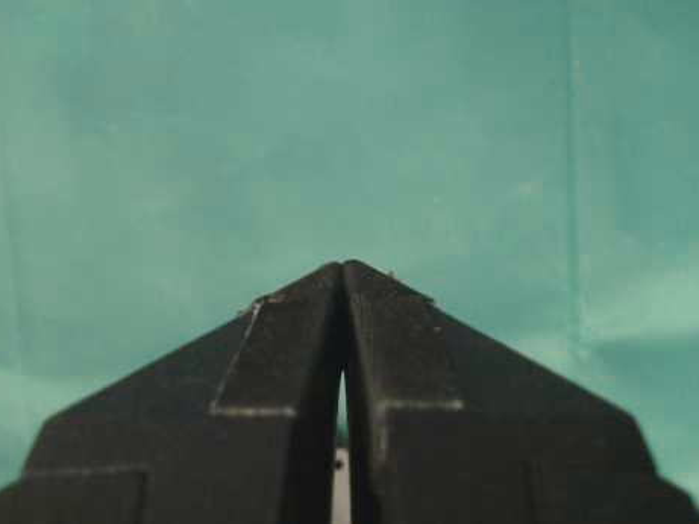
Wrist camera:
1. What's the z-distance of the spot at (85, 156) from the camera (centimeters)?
Approximately 34.6 cm.
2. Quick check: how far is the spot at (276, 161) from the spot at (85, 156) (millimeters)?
Close to 67 mm.
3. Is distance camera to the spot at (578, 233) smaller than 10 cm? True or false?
false
